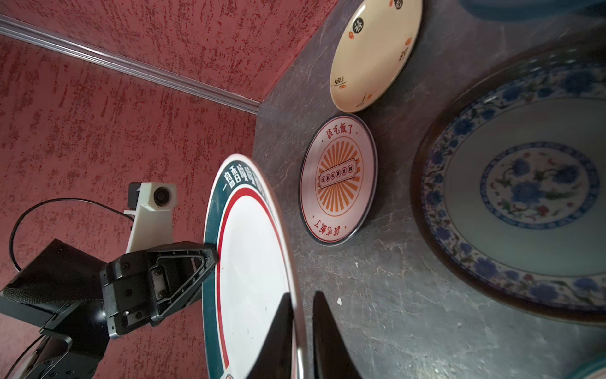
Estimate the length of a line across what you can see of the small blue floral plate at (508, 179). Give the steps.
True size ≈ 15.0 cm
Edge pixels: (508, 67), (508, 303)
Apparent size = 303 - 67 = 236 px
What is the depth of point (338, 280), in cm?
29.8
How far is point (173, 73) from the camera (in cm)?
70.1
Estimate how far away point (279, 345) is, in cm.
6.6
